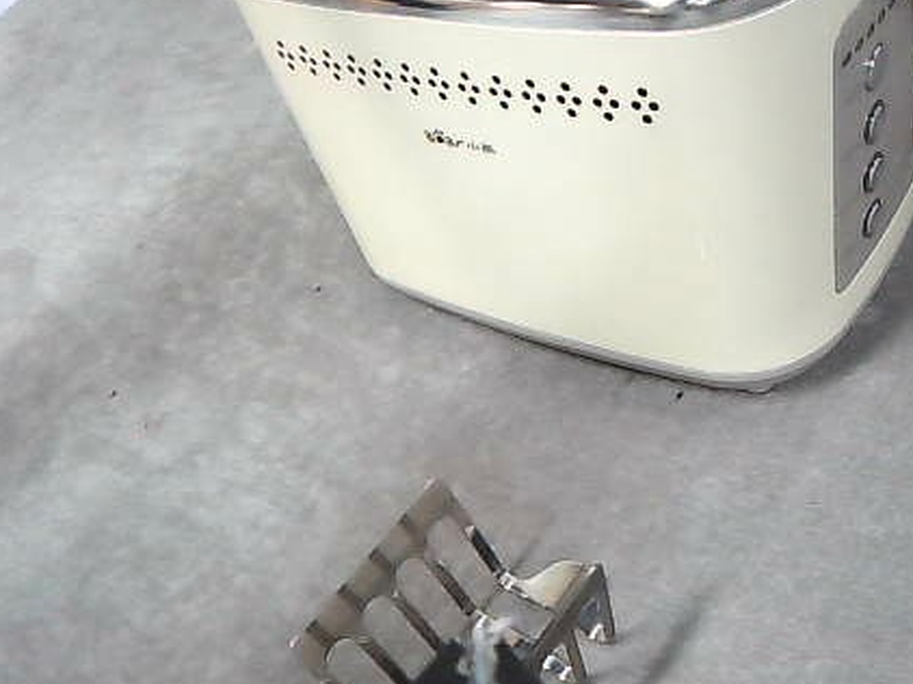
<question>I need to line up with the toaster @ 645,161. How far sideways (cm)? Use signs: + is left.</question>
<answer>-5.0</answer>
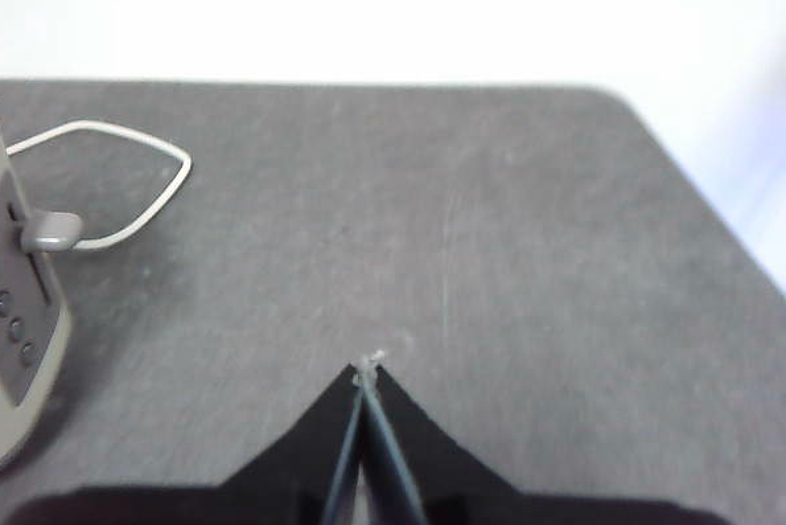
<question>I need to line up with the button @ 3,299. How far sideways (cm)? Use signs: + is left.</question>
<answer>19.1</answer>
